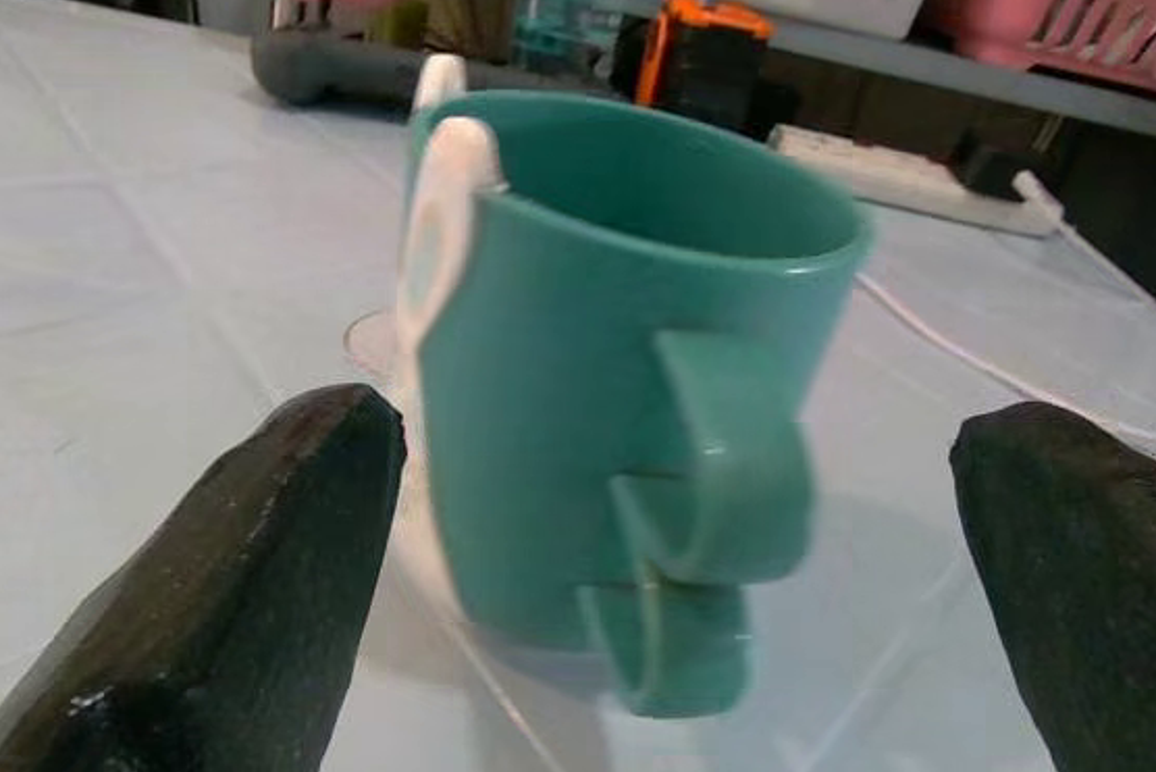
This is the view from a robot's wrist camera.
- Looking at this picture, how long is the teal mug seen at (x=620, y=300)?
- Approximately 11.3 cm
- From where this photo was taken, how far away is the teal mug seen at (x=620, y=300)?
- Approximately 11.7 cm
